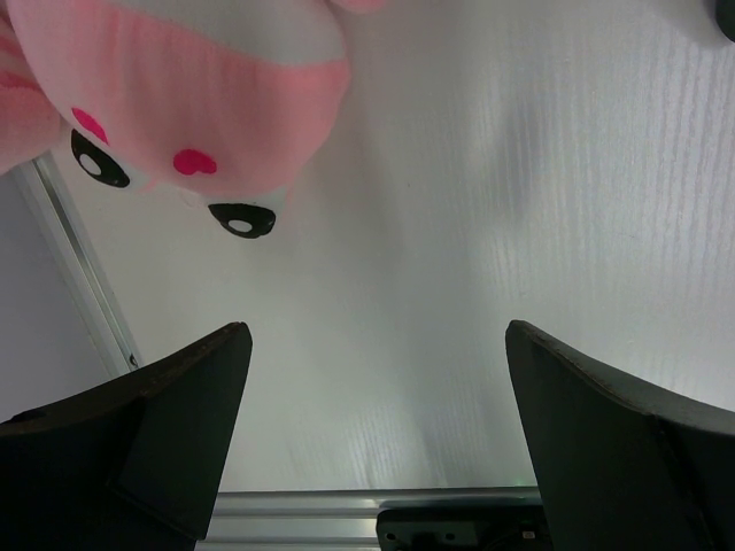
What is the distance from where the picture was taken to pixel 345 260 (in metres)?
0.233

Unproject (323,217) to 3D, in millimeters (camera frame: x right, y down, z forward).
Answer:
(-25, -29, 225)

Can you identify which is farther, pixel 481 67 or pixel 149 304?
pixel 149 304

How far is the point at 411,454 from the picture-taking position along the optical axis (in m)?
0.283

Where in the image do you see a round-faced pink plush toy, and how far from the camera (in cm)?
[184,92], 13.4 cm

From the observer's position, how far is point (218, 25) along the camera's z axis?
12.6cm

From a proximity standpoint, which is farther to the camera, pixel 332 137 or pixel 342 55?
pixel 332 137

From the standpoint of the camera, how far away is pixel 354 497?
0.307 m

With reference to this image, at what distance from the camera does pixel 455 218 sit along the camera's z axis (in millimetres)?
216

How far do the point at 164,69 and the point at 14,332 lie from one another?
235mm

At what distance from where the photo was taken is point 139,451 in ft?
0.269

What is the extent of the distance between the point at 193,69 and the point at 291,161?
4.6 cm

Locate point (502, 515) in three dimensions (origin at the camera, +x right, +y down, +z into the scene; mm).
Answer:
(84, 157, 290)

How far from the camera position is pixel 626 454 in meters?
0.077

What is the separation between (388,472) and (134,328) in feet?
0.603

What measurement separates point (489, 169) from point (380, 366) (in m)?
0.124

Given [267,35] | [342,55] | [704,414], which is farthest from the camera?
[342,55]

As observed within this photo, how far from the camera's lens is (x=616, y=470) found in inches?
3.15
